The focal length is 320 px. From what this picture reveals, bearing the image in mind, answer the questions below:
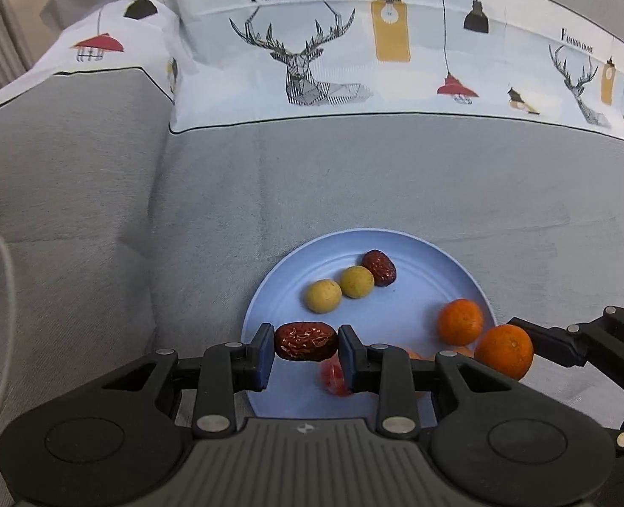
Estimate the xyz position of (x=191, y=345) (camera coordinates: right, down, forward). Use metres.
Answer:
(-0.095, 0.074, 0.231)

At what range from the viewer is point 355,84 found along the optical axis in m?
0.422

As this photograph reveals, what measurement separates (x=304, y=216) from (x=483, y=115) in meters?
0.340

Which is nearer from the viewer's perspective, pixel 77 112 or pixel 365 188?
pixel 77 112

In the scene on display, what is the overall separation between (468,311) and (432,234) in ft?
0.318

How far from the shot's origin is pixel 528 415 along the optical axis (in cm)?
5.4

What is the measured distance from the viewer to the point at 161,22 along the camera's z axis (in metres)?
0.321

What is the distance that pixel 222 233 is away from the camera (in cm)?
28.8

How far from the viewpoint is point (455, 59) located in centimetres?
42.7

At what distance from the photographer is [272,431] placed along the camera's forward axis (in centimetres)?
5.8

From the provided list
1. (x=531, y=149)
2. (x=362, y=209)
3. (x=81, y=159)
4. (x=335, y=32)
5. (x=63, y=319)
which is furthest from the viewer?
(x=335, y=32)

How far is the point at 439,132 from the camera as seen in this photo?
37.3cm

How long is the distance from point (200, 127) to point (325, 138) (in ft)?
0.534

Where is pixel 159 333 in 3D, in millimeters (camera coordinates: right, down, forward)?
(-127, 67, 236)

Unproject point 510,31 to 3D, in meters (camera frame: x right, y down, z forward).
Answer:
(0.370, -0.413, 0.387)

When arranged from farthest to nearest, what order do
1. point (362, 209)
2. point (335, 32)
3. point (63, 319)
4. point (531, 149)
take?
1. point (335, 32)
2. point (531, 149)
3. point (362, 209)
4. point (63, 319)

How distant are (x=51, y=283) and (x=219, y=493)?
0.523ft

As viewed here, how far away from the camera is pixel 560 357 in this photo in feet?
0.407

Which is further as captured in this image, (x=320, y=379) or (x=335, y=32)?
(x=335, y=32)

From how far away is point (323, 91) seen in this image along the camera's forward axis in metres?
0.413

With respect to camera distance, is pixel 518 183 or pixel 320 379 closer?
pixel 320 379

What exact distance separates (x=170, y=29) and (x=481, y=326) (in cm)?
52.1

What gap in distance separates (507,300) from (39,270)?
1.179 feet
